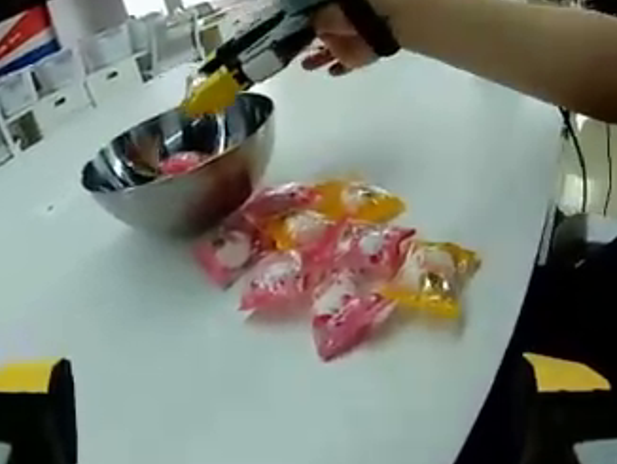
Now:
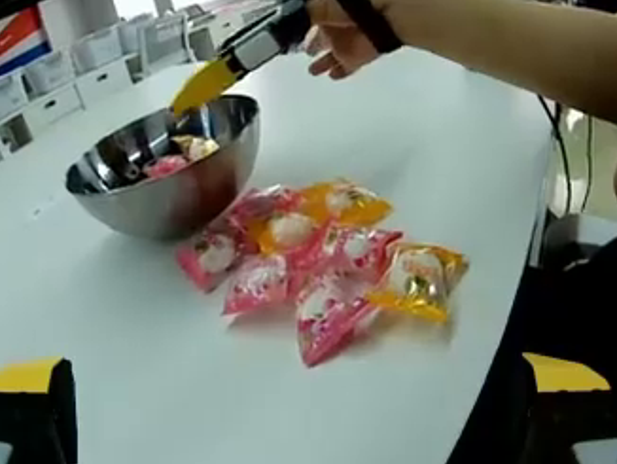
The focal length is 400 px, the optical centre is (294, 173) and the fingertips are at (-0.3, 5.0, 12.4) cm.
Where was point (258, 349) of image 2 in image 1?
[274, 344]
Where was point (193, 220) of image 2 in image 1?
[209, 217]
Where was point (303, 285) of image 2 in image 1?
[319, 281]
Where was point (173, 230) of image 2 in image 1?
[188, 226]
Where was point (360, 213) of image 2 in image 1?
[374, 210]
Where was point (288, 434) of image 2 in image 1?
[304, 428]
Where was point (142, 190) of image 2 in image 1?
[158, 187]
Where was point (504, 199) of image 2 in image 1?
[514, 199]
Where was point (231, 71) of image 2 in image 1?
[238, 82]
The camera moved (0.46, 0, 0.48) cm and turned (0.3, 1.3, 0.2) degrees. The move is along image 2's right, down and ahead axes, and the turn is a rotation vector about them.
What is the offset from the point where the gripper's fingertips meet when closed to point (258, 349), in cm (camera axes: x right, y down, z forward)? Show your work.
Same point in image 1: (274, 344)
Lens distortion: too large to triangulate
Depth ≈ 23.2 cm
Right of the camera ≈ -2.3 cm
Down from the camera ≈ 11.0 cm
Offset = (right, down, depth) - fingertips = (-2.3, 11.0, 23.2) - (-0.3, 5.0, 12.4) = (-2.0, 6.0, 10.8) cm
Between the fingers? no
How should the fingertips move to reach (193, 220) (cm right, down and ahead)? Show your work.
Same point in image 1: (209, 217)
Lens distortion: small
With the camera's turn undone = (209, 217) rotated by (-0.3, -1.3, -0.2) degrees = (200, 220)
Shift in x = 200 - 193 = 7 px, too small to triangulate
Depth ≈ 32.5 cm
Right of the camera ≈ -8.4 cm
Down from the camera ≈ 3.9 cm
Offset = (right, down, depth) - fingertips = (-8.4, 3.9, 32.5) - (-0.3, 5.0, 12.4) = (-8.1, -1.1, 20.1) cm
Between the fingers? no
